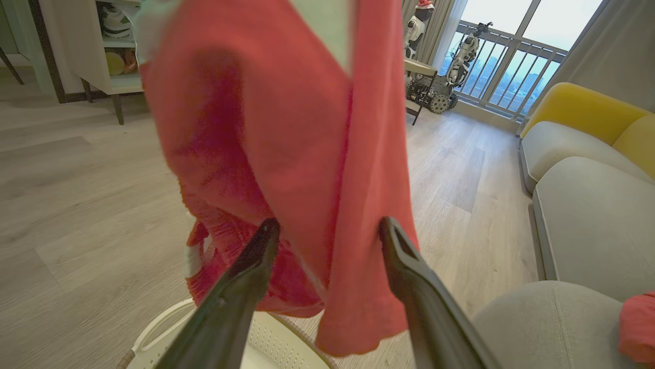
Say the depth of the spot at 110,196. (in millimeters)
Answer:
Roughly 796 mm from the viewpoint.
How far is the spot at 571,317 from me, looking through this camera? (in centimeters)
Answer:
35.2 cm or so.
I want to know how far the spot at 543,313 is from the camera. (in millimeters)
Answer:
Its depth is about 372 mm.
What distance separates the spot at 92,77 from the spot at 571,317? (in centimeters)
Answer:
Just about 174.5 cm.
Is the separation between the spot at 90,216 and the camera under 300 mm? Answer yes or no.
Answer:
no
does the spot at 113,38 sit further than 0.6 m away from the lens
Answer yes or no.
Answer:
yes
